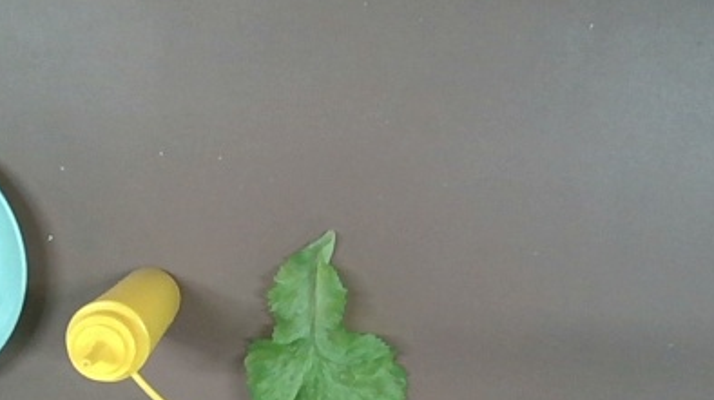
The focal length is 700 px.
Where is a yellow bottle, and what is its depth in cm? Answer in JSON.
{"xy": [115, 333], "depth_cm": 38.6}
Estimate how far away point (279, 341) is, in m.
0.528
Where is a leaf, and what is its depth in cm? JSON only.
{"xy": [328, 384], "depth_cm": 53.7}
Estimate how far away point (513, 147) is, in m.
0.506
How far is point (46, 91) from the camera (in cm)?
50.3
